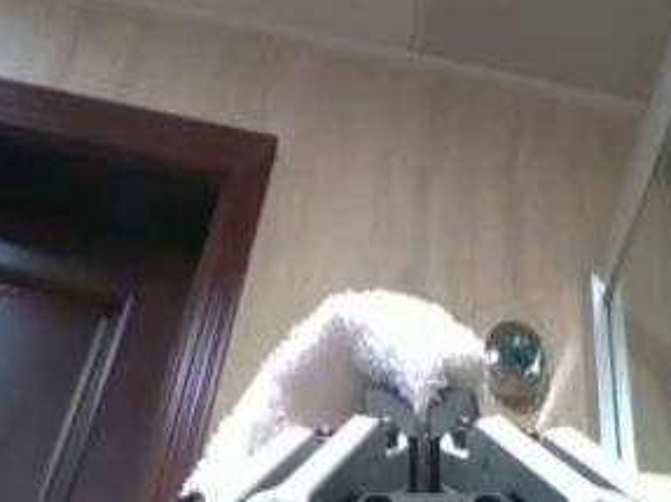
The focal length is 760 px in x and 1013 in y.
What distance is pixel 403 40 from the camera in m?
1.39

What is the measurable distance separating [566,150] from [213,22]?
681mm

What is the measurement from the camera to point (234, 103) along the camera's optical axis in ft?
4.39

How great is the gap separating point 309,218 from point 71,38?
54.0 cm

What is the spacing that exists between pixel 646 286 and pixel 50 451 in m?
0.85

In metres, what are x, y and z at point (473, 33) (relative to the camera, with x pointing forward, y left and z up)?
(1.360, -0.255, 0.299)

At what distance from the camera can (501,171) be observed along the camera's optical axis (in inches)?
50.91

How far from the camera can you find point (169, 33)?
1419 mm

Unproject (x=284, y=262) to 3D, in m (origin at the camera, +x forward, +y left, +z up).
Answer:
(1.171, 0.075, -0.011)

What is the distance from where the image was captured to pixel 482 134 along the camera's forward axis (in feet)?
4.38

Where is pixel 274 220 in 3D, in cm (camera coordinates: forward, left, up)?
(120.9, 9.2, 3.9)

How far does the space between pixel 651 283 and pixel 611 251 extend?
3.88 inches

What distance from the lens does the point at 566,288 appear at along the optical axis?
1.18 m

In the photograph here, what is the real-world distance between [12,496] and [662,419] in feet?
2.80

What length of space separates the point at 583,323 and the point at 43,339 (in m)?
0.82

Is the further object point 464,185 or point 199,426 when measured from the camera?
point 464,185

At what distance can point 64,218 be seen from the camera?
1313 millimetres

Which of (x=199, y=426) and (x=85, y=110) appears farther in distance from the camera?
(x=85, y=110)

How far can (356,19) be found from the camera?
1.38 m

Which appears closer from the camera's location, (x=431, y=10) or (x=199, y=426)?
(x=199, y=426)

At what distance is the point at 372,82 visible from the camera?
4.555 ft
